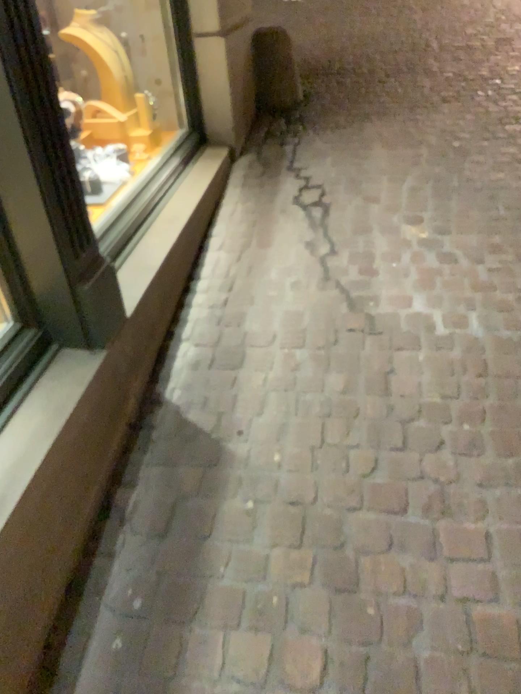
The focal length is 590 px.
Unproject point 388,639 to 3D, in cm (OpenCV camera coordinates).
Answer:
(26, 61, 118)

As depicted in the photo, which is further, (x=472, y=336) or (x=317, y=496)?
(x=472, y=336)

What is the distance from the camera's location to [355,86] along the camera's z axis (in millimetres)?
4031

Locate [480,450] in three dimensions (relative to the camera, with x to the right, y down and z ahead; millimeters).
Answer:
(580, 290, 1537)

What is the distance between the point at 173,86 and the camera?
9.77 feet

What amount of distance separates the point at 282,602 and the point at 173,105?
2.54 m

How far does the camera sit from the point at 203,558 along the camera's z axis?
136cm

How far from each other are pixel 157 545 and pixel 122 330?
0.59 meters

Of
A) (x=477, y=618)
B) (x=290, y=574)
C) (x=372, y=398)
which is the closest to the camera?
(x=477, y=618)

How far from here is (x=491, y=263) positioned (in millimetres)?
2229

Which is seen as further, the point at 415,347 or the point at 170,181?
the point at 170,181

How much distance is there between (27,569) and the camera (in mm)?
1204

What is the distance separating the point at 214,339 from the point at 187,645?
3.35 feet

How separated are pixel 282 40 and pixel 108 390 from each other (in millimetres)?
2918

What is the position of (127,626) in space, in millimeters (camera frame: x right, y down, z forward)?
(-282, 614, 1253)

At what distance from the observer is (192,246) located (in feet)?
8.08

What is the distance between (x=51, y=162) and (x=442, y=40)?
441 cm

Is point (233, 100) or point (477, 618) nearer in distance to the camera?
point (477, 618)

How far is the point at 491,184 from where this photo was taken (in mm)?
2752

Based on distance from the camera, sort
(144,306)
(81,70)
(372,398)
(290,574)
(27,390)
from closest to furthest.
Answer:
1. (290,574)
2. (27,390)
3. (372,398)
4. (144,306)
5. (81,70)

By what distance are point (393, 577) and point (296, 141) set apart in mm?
2655

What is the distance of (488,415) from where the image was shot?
163 centimetres

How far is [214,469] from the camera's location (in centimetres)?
157
